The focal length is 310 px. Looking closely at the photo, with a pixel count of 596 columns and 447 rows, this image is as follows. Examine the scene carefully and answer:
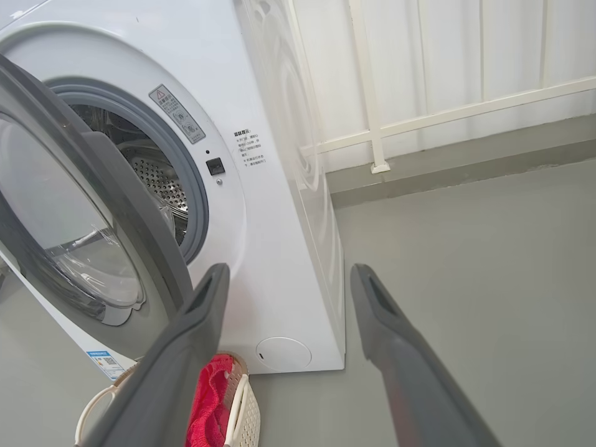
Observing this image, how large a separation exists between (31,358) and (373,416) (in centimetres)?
98.3

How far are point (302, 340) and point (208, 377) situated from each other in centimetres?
16.1

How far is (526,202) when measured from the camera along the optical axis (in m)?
0.843

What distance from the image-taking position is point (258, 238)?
0.428 metres

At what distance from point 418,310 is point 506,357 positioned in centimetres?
16.3

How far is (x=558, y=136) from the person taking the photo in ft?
3.105

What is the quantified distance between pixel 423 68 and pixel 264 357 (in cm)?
92.4

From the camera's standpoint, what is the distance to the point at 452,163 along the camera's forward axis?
39.27 inches

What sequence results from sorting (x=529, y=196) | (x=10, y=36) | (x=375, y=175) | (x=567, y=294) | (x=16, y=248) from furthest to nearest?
(x=375, y=175) → (x=529, y=196) → (x=567, y=294) → (x=16, y=248) → (x=10, y=36)

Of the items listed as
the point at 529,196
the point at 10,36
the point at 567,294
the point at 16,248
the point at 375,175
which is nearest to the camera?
the point at 10,36

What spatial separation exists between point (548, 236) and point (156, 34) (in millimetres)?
855

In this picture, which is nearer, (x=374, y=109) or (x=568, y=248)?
(x=568, y=248)

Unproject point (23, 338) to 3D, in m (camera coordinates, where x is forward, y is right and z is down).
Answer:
(0.940, -0.906, 0.384)

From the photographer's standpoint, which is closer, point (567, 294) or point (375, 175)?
point (567, 294)

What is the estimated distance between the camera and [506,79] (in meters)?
0.941

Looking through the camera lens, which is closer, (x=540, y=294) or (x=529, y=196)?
(x=540, y=294)

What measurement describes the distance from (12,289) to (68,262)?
1.241 metres

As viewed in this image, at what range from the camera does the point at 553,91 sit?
36.40 inches

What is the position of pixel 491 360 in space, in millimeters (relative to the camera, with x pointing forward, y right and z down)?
(507, 313, 223)

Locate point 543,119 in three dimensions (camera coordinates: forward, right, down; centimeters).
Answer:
(101.4, 80.3, -33.9)

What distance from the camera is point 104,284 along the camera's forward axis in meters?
0.464

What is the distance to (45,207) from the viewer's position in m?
0.462

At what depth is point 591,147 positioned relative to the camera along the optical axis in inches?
35.10
